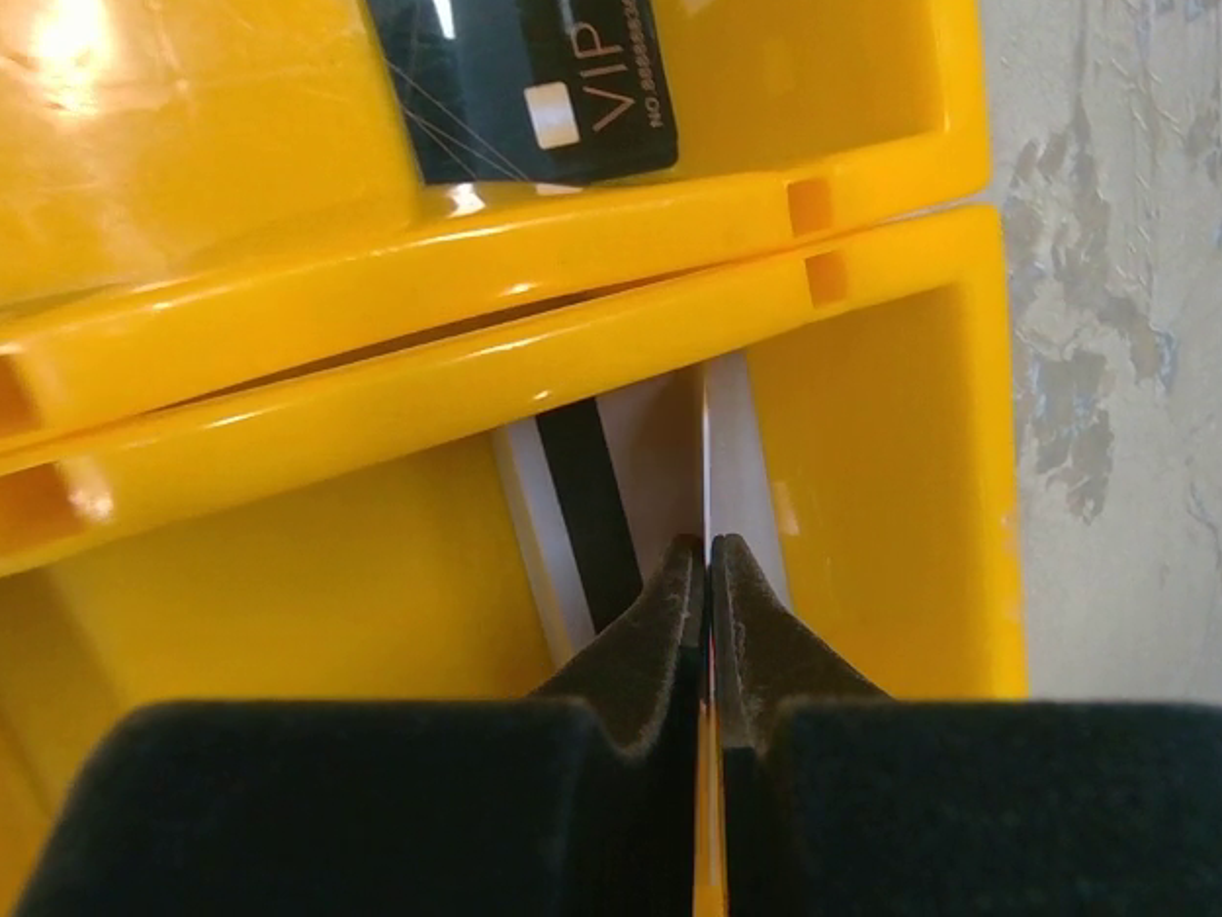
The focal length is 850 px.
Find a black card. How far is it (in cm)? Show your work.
Location: (524, 55)
Edges: (393, 81), (665, 81)
Size in pixels = 665 - 393 = 272 px
True size ≈ 5.3 cm
Depth = focal length · true size / size in pixels = 850 · 5.3 / 272 = 16.6 cm
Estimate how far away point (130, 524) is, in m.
0.076
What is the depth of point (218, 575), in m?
0.149
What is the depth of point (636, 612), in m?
0.104
